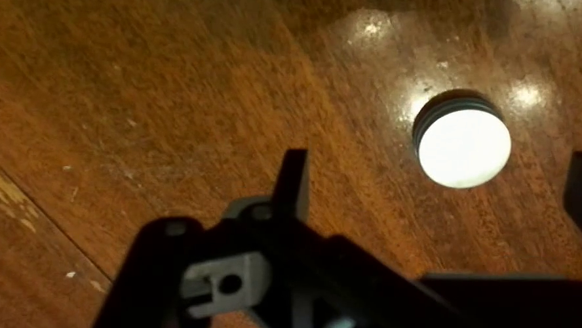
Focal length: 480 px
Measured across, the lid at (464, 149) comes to 4.1 centimetres.
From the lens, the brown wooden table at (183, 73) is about 21.1 centimetres away.
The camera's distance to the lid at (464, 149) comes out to 21.6 centimetres.
